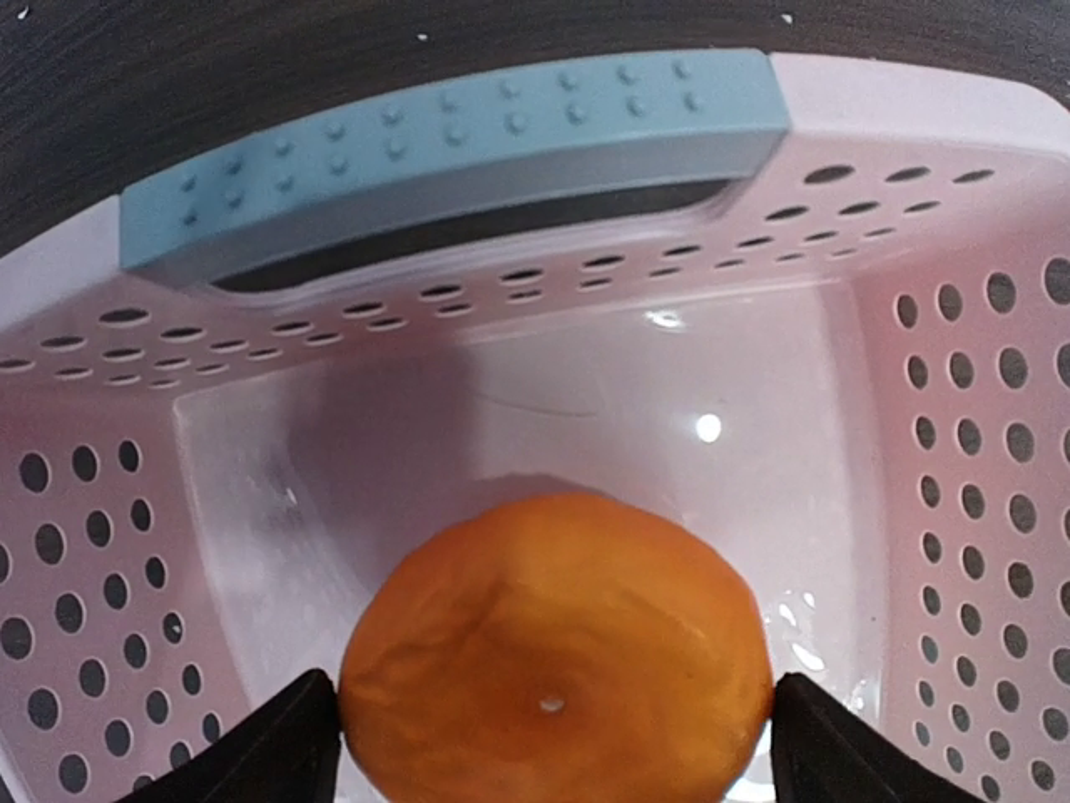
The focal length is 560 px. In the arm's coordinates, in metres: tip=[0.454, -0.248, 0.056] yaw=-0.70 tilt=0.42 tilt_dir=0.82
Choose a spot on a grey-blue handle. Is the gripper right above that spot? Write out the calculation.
Grey-blue handle: at (452, 143)
Where the gripper would land: (555, 710)
Gap right in the picture ≈ -0.011 m
Gap up in the picture ≈ 0.082 m
Picture right, in the arm's axes = (cos(yaw), sin(yaw)) = (cos(-0.70), sin(-0.70)) = (0.765, -0.644)
Picture up, in the arm's axes = (-sin(yaw), cos(yaw)) = (0.644, 0.765)
Move = gap right × picture right + gap up × picture up = -0.011 × (0.765, -0.644) + 0.082 × (0.644, 0.765) = (0.044, 0.070) m
Goal = tip + move = (0.454, -0.248) + (0.044, 0.070) = (0.498, -0.178) m
Length of the move = √(0.044² + 0.070²) = 0.083 m
Lined up (within 0.02 m)? 0.083 ≥ 0.02, so no
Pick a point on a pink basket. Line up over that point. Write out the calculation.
Pink basket: at (937, 419)
Where the gripper would land: (555, 710)
Gap right in the picture ≈ 0.090 m
Gap up in the picture ≈ 0.053 m
Picture right, in the arm's axes = (cos(yaw), sin(yaw)) = (cos(-0.70), sin(-0.70)) = (0.765, -0.644)
Picture up, in the arm's axes = (-sin(yaw), cos(yaw)) = (0.644, 0.765)
Move = gap right × picture right + gap up × picture up = 0.090 × (0.765, -0.644) + 0.053 × (0.644, 0.765) = (0.103, -0.017) m
Goal = tip + move = (0.454, -0.248) + (0.103, -0.017) = (0.557, -0.265) m
Length of the move = √(0.103² + (-0.017)²) = 0.104 m
Already lined up (within 0.02 m)? 0.104 ≥ 0.02, so no
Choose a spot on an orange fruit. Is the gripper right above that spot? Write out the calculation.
Orange fruit: at (557, 661)
Where the gripper would land: (555, 710)
Gap right in the picture ≈ 0.001 m
Gap up in the picture ≈ 0.015 m
Picture right, in the arm's axes = (cos(yaw), sin(yaw)) = (cos(-0.70), sin(-0.70)) = (0.765, -0.644)
Picture up, in the arm's axes = (-sin(yaw), cos(yaw)) = (0.644, 0.765)
Move = gap right × picture right + gap up × picture up = 0.001 × (0.765, -0.644) + 0.015 × (0.644, 0.765) = (0.010, 0.011) m
Goal = tip + move = (0.454, -0.248) + (0.010, 0.011) = (0.464, -0.237) m
Length of the move = √(0.010² + 0.011²) = 0.015 m
Lined up (within 0.02 m)? 0.015 < 0.02, so yes
